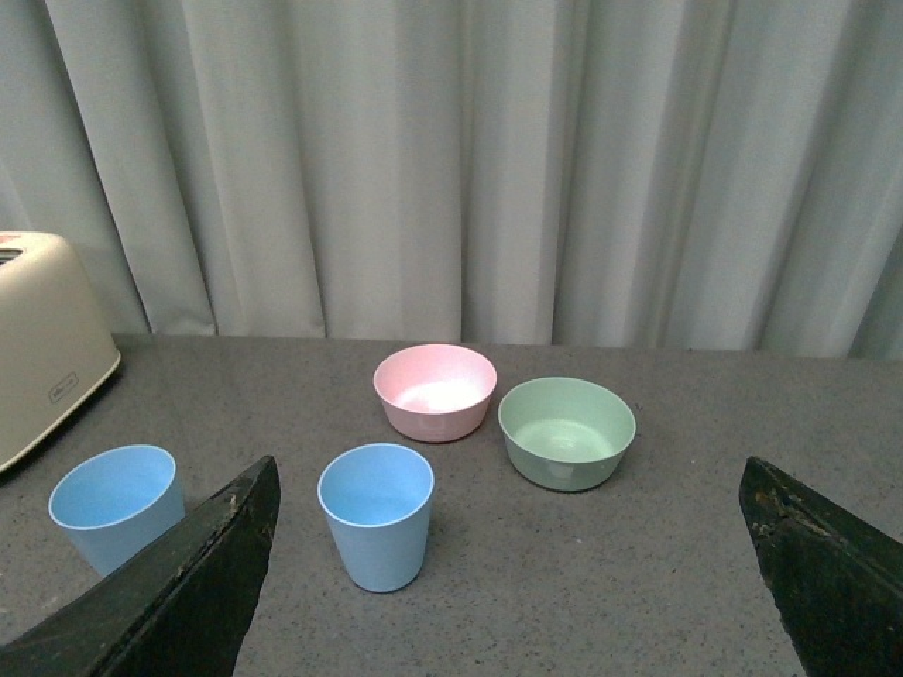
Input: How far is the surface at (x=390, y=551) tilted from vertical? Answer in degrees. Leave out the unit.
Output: 9
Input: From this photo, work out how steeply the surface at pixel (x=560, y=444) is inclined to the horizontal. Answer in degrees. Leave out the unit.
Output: 9
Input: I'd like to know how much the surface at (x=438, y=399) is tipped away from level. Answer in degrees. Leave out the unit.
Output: 17
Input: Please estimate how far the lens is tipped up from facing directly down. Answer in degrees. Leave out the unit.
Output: 61
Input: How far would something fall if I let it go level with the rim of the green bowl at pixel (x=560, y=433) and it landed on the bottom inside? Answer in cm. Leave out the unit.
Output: 4.6
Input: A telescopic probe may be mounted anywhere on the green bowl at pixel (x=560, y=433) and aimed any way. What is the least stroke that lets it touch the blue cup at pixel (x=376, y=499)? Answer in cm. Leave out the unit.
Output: 9.3
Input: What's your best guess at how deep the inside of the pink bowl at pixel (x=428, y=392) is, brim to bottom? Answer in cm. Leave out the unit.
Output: 4.6
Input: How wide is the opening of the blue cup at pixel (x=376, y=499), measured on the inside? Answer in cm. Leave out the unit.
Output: 7.1
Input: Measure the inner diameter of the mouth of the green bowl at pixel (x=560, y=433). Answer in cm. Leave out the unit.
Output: 11.5
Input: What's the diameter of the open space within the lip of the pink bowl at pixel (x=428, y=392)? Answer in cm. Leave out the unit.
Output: 11.6
